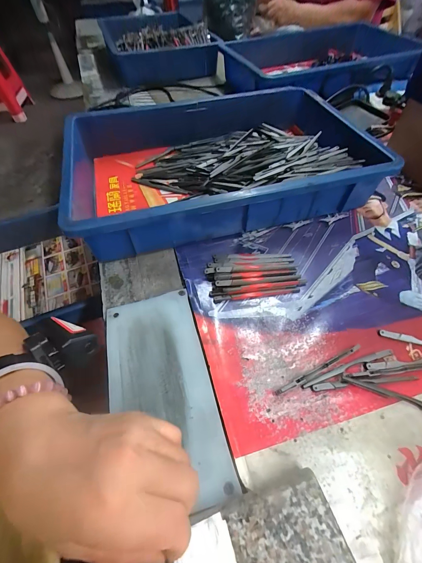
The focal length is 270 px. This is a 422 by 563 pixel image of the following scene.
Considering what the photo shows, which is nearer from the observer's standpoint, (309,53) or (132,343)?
(132,343)

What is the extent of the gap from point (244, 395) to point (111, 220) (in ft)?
0.740

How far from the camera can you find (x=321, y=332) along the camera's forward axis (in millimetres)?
292

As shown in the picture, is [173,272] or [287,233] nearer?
[173,272]

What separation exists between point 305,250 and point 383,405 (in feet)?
0.642

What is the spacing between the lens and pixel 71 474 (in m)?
0.146

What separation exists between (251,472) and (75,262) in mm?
540

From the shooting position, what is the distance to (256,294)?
321 millimetres

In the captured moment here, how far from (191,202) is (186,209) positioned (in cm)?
1.6

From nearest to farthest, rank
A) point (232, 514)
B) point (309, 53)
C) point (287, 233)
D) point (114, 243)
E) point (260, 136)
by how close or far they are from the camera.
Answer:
point (232, 514), point (114, 243), point (287, 233), point (260, 136), point (309, 53)

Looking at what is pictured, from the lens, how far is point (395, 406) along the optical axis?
0.814 ft

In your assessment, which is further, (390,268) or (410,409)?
(390,268)

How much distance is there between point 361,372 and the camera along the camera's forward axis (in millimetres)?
262

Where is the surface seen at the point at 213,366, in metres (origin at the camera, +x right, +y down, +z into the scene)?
(0.003, 0.085, 0.271)

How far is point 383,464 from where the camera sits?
0.729 ft

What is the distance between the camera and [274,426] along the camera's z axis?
23.9 centimetres

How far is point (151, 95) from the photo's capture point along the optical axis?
2.393ft

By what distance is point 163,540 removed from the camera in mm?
145

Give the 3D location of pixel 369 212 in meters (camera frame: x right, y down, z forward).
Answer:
(0.237, -0.103, 0.406)

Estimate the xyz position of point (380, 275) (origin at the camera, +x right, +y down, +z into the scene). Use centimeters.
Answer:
(21.2, -0.8, 33.9)

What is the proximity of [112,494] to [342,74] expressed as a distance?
78.2 cm

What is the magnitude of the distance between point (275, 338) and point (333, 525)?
149 mm

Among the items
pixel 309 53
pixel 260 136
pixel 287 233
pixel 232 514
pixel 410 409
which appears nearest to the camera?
pixel 232 514
